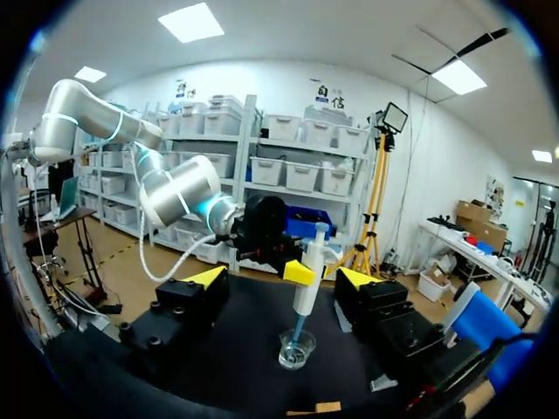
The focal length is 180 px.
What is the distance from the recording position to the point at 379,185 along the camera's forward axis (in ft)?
6.460

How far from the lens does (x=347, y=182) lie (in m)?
1.565

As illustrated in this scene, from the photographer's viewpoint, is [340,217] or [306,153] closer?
[306,153]

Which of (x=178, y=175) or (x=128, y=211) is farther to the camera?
(x=128, y=211)

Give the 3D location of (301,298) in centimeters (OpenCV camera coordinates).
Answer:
(2.6, 13.5, 23.7)

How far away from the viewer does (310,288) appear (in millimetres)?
228

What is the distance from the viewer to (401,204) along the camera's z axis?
2.107m

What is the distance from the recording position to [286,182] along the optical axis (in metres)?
1.606

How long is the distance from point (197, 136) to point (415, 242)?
303.6cm

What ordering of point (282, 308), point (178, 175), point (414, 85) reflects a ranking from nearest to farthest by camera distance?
point (178, 175) < point (282, 308) < point (414, 85)

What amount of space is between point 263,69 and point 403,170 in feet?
7.452

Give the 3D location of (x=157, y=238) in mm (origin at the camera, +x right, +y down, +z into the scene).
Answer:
(-1590, 440, 1907)

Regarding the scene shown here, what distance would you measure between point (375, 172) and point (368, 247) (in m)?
0.776

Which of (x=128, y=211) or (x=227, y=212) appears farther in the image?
(x=128, y=211)

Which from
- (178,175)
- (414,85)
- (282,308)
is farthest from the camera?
(414,85)

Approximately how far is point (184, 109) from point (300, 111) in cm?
134.3

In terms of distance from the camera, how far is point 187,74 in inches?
77.54

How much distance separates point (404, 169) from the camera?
2.036 m

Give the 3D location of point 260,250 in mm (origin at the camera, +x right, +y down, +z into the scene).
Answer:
(-35, 72, 273)

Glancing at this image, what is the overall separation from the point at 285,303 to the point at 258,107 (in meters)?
2.153

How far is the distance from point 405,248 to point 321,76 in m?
2.668

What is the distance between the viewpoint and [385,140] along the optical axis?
4.939 ft

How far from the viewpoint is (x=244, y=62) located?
1.918 meters
